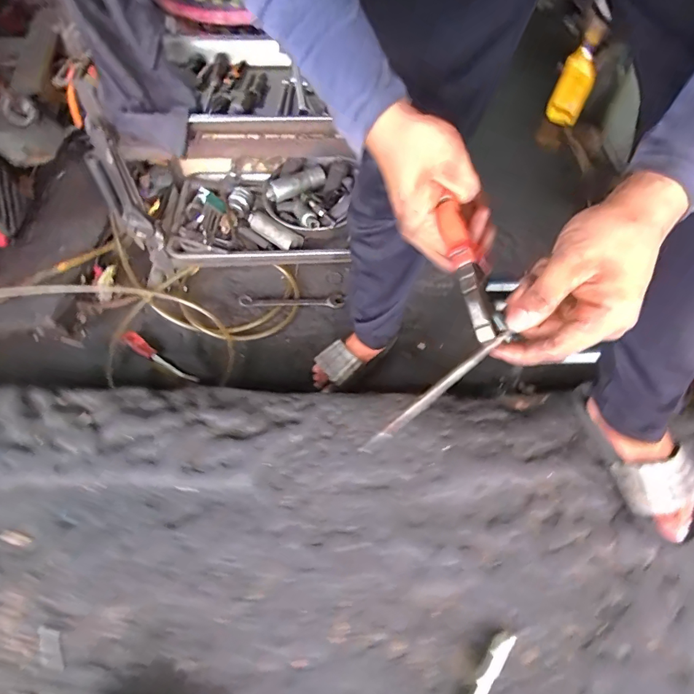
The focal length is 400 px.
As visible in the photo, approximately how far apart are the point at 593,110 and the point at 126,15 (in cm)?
153.2

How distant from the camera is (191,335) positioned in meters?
1.016

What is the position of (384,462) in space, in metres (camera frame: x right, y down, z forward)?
(0.061, 0.192, 0.663)

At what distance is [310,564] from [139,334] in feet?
2.317

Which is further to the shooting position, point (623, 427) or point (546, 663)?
point (623, 427)

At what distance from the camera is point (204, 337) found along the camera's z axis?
101.0 centimetres

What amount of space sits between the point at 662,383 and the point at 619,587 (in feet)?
1.013

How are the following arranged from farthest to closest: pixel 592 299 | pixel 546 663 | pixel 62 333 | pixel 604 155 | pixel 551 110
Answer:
pixel 551 110 > pixel 604 155 > pixel 62 333 > pixel 546 663 > pixel 592 299

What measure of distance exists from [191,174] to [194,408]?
73.6cm

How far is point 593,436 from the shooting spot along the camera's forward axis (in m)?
0.705

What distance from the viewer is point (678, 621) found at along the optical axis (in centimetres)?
56.4

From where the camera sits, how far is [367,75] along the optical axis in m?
0.326

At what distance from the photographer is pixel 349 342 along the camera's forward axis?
923 millimetres

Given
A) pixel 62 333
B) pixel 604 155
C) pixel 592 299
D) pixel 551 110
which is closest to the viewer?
pixel 592 299

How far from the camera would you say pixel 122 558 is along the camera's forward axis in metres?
0.588

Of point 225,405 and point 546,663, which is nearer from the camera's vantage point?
point 546,663

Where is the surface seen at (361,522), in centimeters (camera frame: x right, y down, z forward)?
(2.2, 27.2, 61.6)

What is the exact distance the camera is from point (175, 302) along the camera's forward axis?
102.5 centimetres

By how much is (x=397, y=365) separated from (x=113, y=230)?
0.811 m

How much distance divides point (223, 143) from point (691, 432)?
100.3 centimetres

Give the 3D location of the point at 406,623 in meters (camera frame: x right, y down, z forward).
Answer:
(0.085, 0.392, 0.560)

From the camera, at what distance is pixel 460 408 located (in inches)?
29.00
